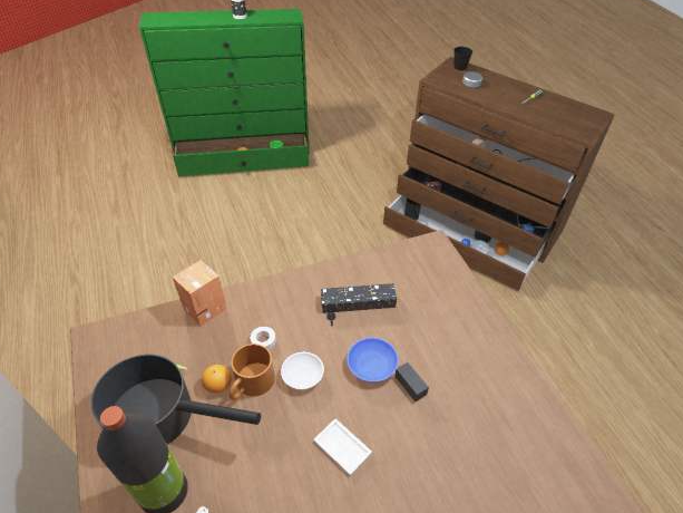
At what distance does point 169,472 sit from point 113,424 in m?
0.190

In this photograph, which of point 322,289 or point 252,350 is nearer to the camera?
point 252,350

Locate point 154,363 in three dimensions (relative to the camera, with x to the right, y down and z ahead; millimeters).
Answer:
(-388, 222, 1116)

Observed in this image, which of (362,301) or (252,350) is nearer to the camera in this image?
(252,350)

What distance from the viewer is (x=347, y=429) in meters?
1.073

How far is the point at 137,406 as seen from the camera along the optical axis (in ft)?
3.664

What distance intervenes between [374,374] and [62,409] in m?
1.406

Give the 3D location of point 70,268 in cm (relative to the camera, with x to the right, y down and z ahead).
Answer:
(-122.5, 5.5, 246.9)

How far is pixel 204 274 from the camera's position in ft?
3.966

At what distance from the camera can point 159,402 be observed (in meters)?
1.124

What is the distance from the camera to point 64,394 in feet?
6.682

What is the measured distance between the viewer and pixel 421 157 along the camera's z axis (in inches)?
97.82

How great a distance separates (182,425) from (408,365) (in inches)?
19.07

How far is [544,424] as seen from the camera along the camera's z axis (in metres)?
1.090

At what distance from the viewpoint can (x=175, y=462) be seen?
935 mm

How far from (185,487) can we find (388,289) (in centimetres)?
61.7

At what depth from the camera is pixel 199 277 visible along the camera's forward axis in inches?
47.41

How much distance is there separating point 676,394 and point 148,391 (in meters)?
1.993

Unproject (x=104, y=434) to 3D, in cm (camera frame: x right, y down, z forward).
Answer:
(-34.9, 26.3, 79.4)

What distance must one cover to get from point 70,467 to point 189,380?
0.705 m
